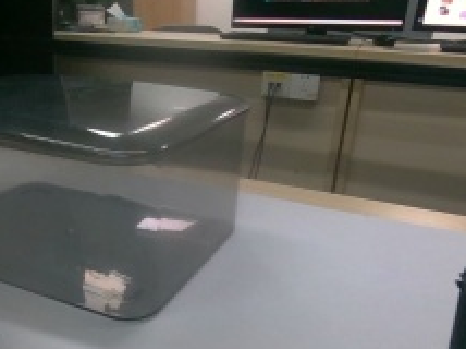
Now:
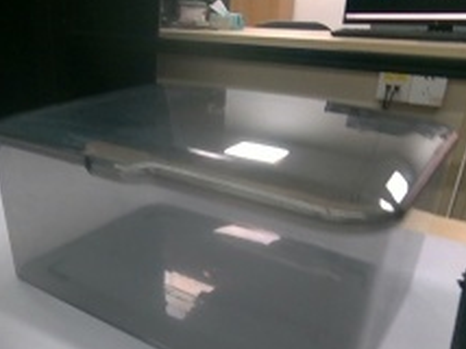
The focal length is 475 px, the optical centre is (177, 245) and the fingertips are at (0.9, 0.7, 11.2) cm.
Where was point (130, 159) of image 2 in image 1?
out of view
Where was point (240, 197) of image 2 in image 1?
[50, 147]
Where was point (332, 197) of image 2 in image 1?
[115, 141]
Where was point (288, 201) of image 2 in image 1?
[84, 147]
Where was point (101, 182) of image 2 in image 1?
out of view
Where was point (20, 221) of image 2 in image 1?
out of view
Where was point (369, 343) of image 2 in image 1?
[179, 266]
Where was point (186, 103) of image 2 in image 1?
[37, 87]
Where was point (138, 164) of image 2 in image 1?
out of view
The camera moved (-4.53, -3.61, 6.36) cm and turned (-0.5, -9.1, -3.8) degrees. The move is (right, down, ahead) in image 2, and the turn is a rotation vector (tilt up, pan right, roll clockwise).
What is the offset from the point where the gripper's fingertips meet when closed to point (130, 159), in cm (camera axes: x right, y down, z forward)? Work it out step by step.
In image 1: out of view, so can't triangulate
Depth by eye ≈ 21.3 cm
Right of the camera = (x − centre x) × depth ÷ focal length = (130 − 177) × 21.3 ÷ 475 = -2.1 cm
Down from the camera = (y − centre y) × depth ÷ focal length = (159 − 245) × 21.3 ÷ 475 = -3.9 cm
Offset = (right, down, depth) − fingertips = (-2.1, -3.9, 21.3) − (0.9, 0.7, 11.2) = (-3.0, -4.6, 10.1) cm
If I closed now, would that point be between the fingertips? no
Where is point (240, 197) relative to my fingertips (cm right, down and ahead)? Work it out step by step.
In image 1: (50, 147)
Lens distortion: small
Corrected for the turn = (50, 147) rotated by (0.5, 9.1, 3.8) degrees = (135, 140)
Parallax in x = 135 − 240 = -105 px
Pixels from centre = 135 − 177 = -42 px
Depth = (focal length × move right − pixels from centre × move ahead) ÷ parallax = (475 × (-4.53) − (-42) × 6.36) ÷ (-105) = (-2151.75 − (-267.12)) ÷ (-105) = -1884.63 ÷ (-105) = 17.9 cm
Right of the camera = (x − centre x) × depth ÷ focal length = (240 − 177) × 17.9 ÷ 475 = 2.4 cm
Down from the camera = (y − centre y) × depth ÷ focal length = (197 − 245) × 17.9 ÷ 475 = -1.8 cm
Offset = (right, down, depth) − fingertips = (2.4, -1.8, 17.9) − (0.9, 0.7, 11.2) = (1.5, -2.5, 6.7) cm
If I closed now, would that point be between the fingertips? no
